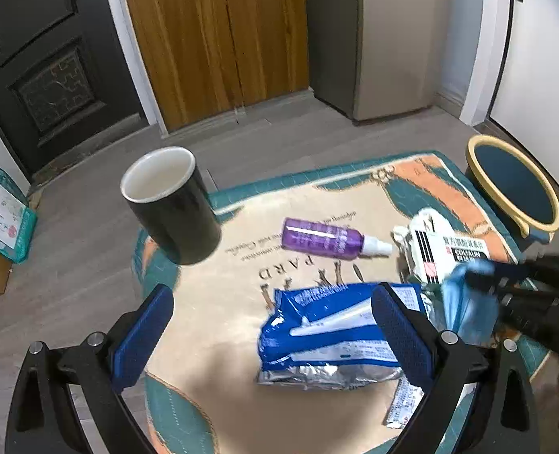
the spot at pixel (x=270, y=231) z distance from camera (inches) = 11.9
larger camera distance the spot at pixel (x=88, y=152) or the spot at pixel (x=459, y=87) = spot at pixel (x=88, y=152)
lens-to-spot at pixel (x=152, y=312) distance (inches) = 3.3
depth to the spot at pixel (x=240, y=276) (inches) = 10.5
